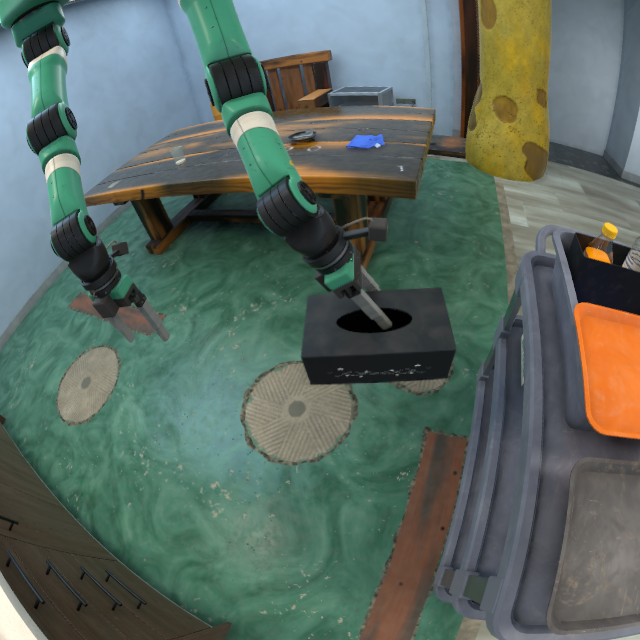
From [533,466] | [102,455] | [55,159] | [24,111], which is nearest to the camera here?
[55,159]

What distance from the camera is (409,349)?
1.467ft

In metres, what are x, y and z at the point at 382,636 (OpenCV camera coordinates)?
(0.228, 1.155, 0.769)

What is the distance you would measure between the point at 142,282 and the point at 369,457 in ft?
7.07

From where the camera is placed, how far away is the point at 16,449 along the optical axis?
4.151ft

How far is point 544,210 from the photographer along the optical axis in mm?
2196

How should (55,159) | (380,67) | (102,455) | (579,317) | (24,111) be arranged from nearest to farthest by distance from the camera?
(55,159) < (579,317) < (102,455) < (24,111) < (380,67)

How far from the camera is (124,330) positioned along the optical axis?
552mm

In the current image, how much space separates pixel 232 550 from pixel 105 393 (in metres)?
1.25

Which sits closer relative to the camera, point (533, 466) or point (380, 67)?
point (533, 466)

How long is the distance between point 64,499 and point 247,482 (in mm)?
1170

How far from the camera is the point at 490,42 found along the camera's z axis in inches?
70.97

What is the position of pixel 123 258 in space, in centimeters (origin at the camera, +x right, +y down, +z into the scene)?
(-188.0, -58.8, 268.4)

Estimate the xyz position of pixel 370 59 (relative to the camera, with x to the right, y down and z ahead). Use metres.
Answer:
(0.595, -3.068, 2.939)

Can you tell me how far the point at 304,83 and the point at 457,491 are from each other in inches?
176.48

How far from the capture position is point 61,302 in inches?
96.75

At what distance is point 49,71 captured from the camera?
0.34 metres

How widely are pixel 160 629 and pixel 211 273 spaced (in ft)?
6.95

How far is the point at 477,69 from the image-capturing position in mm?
2532

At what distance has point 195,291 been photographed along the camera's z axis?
2144 mm

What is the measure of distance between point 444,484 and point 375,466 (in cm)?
29.9

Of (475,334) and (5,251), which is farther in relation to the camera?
(5,251)

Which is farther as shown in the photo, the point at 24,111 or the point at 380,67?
the point at 380,67
